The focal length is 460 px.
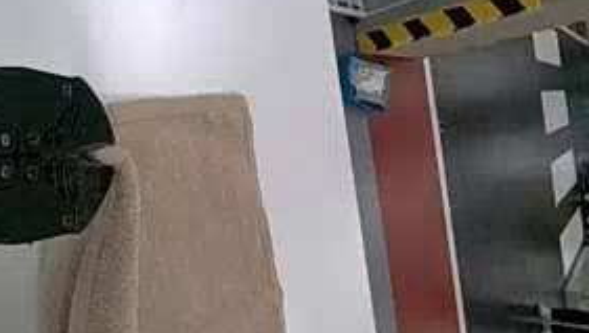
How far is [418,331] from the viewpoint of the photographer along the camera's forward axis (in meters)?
2.559

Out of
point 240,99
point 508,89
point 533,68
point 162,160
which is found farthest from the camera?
point 533,68

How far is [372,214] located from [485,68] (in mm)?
2473

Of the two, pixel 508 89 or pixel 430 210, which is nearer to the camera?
pixel 430 210

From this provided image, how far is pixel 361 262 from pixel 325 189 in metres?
0.115

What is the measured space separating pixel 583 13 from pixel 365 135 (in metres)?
1.116

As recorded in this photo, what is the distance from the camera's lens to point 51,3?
0.315 metres

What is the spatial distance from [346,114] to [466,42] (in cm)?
88.8

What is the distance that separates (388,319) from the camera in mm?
2307

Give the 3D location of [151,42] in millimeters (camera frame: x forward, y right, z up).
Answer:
(377, -122, 105)

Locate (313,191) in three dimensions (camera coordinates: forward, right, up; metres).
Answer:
(0.525, 0.021, -0.029)

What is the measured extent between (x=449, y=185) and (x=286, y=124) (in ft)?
9.327

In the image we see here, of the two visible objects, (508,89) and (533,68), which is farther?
(533,68)

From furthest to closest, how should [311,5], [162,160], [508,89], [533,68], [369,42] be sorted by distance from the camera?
1. [533,68]
2. [508,89]
3. [369,42]
4. [311,5]
5. [162,160]

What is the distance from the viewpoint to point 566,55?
317.79 inches

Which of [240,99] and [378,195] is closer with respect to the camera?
[240,99]

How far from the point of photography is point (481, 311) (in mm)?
3418

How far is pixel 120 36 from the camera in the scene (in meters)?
0.355

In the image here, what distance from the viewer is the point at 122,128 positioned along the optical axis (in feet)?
1.118

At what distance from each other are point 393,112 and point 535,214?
336.0cm

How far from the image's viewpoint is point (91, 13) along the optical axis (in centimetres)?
33.8

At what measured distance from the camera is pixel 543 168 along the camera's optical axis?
568.1cm

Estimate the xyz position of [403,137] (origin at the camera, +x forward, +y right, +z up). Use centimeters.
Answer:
(262.8, 61.5, 16.9)
